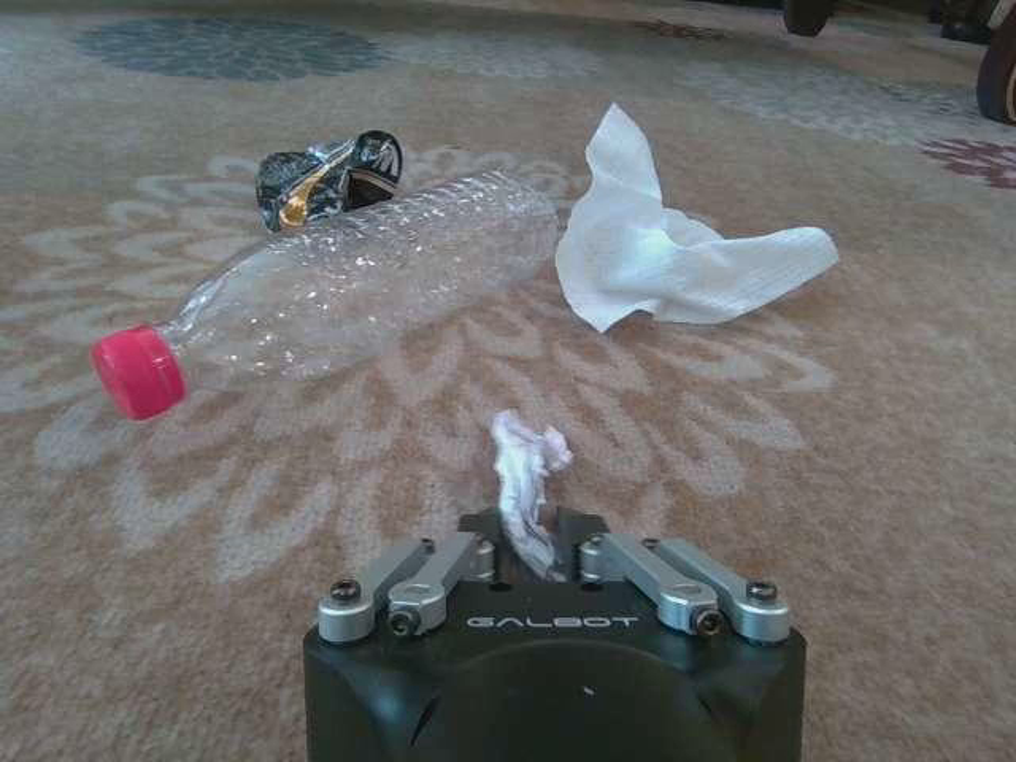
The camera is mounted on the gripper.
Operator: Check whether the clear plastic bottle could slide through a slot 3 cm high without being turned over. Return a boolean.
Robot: false
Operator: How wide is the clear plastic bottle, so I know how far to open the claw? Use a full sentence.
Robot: The clear plastic bottle has a width of 6.3 cm.
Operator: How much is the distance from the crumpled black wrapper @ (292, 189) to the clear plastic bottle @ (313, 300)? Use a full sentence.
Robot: Measured point to point, the crumpled black wrapper @ (292, 189) and the clear plastic bottle @ (313, 300) are 16.0 cm apart.
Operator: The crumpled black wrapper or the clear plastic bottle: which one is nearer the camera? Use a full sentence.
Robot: Of the crumpled black wrapper and the clear plastic bottle, nearest the camera position is the clear plastic bottle.
